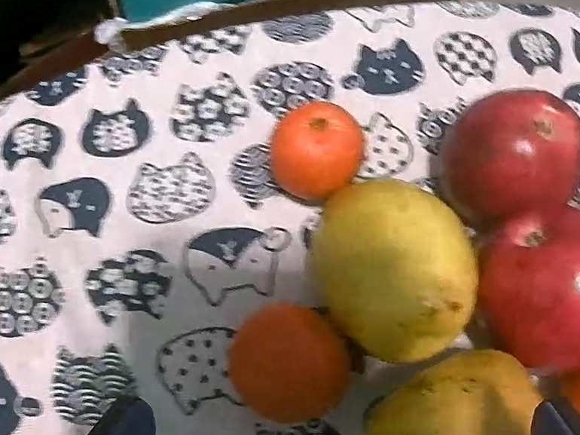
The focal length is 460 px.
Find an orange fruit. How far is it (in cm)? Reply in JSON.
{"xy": [315, 142], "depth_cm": 19.0}
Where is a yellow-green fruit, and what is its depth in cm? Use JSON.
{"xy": [391, 255], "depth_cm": 15.5}
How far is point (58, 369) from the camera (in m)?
0.167
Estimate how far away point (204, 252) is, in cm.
20.4
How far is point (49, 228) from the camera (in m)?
0.189
